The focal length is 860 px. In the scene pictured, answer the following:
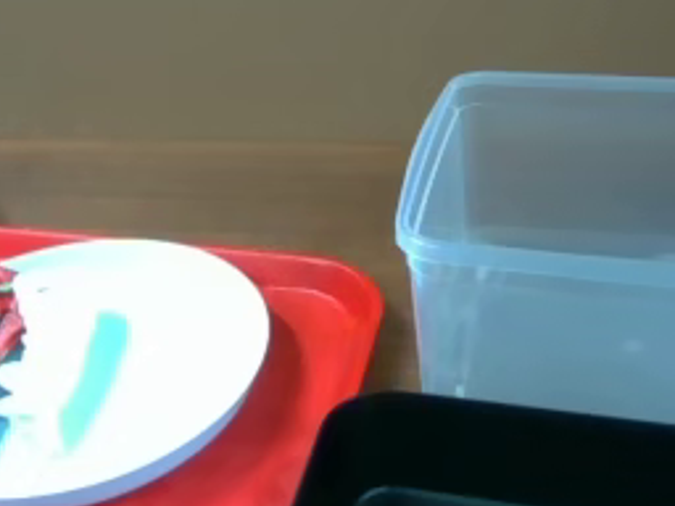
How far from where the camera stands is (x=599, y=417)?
1.020ft

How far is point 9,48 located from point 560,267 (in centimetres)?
49.9

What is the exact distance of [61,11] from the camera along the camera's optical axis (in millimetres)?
612

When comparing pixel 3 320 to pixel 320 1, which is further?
pixel 320 1

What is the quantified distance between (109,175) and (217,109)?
97 mm

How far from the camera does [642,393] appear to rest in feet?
1.02

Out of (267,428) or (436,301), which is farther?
(267,428)

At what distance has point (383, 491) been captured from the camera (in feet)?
1.12

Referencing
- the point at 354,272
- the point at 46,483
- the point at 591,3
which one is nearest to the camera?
the point at 46,483

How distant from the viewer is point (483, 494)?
0.34 meters

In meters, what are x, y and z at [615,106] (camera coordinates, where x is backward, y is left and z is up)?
(-0.423, -0.139, 0.074)

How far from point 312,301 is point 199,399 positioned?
0.10m

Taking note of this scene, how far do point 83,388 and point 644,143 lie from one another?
0.30 metres

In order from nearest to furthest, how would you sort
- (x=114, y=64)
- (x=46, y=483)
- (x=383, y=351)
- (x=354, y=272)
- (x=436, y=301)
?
(x=436, y=301)
(x=46, y=483)
(x=383, y=351)
(x=354, y=272)
(x=114, y=64)

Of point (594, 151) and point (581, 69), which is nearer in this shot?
point (594, 151)

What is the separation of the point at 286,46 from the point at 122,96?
13.5 centimetres

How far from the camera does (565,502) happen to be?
0.33 metres

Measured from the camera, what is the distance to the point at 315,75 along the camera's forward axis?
612mm

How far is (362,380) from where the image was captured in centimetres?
38.2

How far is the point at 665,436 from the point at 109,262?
289 millimetres

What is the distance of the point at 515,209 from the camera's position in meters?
0.47

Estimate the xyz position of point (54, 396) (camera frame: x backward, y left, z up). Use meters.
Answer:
(-0.386, 0.126, -0.063)

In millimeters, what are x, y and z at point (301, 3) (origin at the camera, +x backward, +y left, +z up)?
(-586, 25, 175)
